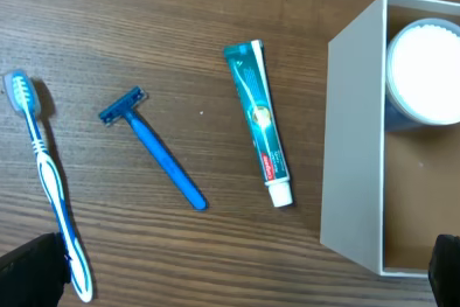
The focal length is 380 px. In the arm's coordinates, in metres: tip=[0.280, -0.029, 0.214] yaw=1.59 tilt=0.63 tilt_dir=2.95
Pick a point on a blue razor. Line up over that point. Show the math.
Blue razor: at (153, 148)
Going straight down, the gripper lands at: (207, 201)
Offset right in the picture ≈ -0.044 m
Offset up in the picture ≈ 0.042 m
Picture right, in the arm's axes = (cos(yaw), sin(yaw)) = (cos(1.59), sin(1.59)) = (-0.019, 1.000)
Picture up, in the arm's axes = (-sin(yaw), cos(yaw)) = (-1.000, -0.019)
Move = offset right × picture right + offset up × picture up = -0.044 × (-0.019, 1.000) + 0.042 × (-1.000, -0.019) = (-0.041, -0.045) m
Goal = tip + move = (0.280, -0.029) + (-0.041, -0.045) = (0.239, -0.074) m
Distance to move = √((-0.041)² + (-0.045)²) = 0.061 m
Lined up before moving (within 0.02 m)? 0.061 ≥ 0.02, so no
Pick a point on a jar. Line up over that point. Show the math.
Jar: at (437, 70)
Going straight down, the gripper lands at: (207, 201)
Offset right in the picture ≈ 0.163 m
Offset up in the picture ≈ 0.098 m
Picture right, in the arm's axes = (cos(yaw), sin(yaw)) = (cos(1.59), sin(1.59)) = (-0.019, 1.000)
Picture up, in the arm's axes = (-sin(yaw), cos(yaw)) = (-1.000, -0.019)
Move = offset right × picture right + offset up × picture up = 0.163 × (-0.019, 1.000) + 0.098 × (-1.000, -0.019) = (-0.101, 0.161) m
Goal = tip + move = (0.280, -0.029) + (-0.101, 0.161) = (0.179, 0.132) m
Distance to move = √((-0.101)² + 0.161²) = 0.190 m
Lined up before moving (within 0.02 m)? 0.190 ≥ 0.02, so no
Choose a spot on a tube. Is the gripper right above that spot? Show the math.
Tube: at (259, 125)
Going straight down, the gripper lands at: (207, 201)
Offset right in the picture ≈ 0.041 m
Offset up in the picture ≈ 0.062 m
Picture right, in the arm's axes = (cos(yaw), sin(yaw)) = (cos(1.59), sin(1.59)) = (-0.019, 1.000)
Picture up, in the arm's axes = (-sin(yaw), cos(yaw)) = (-1.000, -0.019)
Move = offset right × picture right + offset up × picture up = 0.041 × (-0.019, 1.000) + 0.062 × (-1.000, -0.019) = (-0.063, 0.040) m
Goal = tip + move = (0.280, -0.029) + (-0.063, 0.040) = (0.217, 0.011) m
Distance to move = √((-0.063)² + 0.040²) = 0.075 m
Lined up (within 0.02 m)? 0.075 ≥ 0.02, so no
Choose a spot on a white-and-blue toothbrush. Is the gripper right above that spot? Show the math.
White-and-blue toothbrush: at (50, 182)
Going straight down, the gripper lands at: (207, 201)
Offset right in the picture ≈ -0.121 m
Offset up in the picture ≈ 0.014 m
Picture right, in the arm's axes = (cos(yaw), sin(yaw)) = (cos(1.59), sin(1.59)) = (-0.019, 1.000)
Picture up, in the arm's axes = (-sin(yaw), cos(yaw)) = (-1.000, -0.019)
Move = offset right × picture right + offset up × picture up = -0.121 × (-0.019, 1.000) + 0.014 × (-1.000, -0.019) = (-0.012, -0.121) m
Goal = tip + move = (0.280, -0.029) + (-0.012, -0.121) = (0.268, -0.150) m
Distance to move = √((-0.012)² + (-0.121)²) = 0.122 m
Lined up (within 0.02 m)? 0.122 ≥ 0.02, so no
